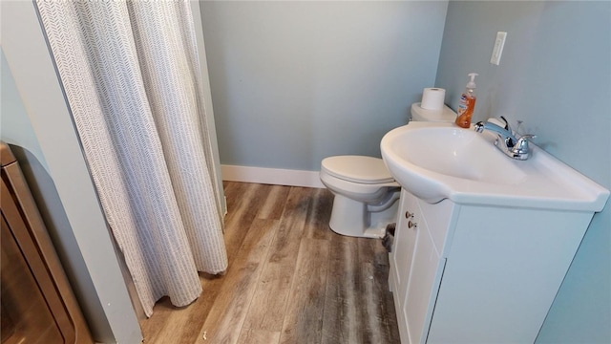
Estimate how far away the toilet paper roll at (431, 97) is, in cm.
174.8
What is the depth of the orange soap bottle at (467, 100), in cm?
124.1
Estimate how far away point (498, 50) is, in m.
1.271
